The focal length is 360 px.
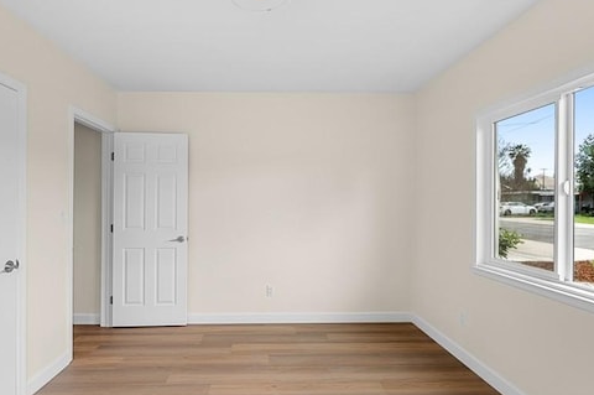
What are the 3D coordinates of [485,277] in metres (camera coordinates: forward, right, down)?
(2.81, 1.42, 0.61)

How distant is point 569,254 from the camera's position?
226cm

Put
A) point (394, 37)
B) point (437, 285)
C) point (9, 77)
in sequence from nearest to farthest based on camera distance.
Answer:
point (9, 77)
point (394, 37)
point (437, 285)

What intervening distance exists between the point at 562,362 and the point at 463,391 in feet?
2.43

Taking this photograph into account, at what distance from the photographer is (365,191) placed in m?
4.08

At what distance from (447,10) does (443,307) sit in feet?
8.27

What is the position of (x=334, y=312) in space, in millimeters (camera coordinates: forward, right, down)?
(4014, 411, 1296)

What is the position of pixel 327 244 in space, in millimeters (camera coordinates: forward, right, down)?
(4025, 328, 531)

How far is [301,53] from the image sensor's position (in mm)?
2942

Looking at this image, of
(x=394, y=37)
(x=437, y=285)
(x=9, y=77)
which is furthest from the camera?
(x=437, y=285)

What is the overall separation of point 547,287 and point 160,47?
3129 mm

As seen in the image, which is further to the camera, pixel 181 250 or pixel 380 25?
pixel 181 250

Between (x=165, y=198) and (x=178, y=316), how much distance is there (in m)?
1.29

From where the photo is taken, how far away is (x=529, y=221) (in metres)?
2.61

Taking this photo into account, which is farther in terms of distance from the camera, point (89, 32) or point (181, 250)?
point (181, 250)

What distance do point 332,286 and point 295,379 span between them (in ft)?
4.76

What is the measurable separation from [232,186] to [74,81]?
5.82 feet

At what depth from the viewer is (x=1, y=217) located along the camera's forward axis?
2.07m

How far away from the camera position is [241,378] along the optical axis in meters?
2.67

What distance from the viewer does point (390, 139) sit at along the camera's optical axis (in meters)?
4.12

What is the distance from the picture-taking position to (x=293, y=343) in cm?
338

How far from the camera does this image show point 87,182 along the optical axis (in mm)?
3815

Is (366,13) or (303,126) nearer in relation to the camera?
(366,13)
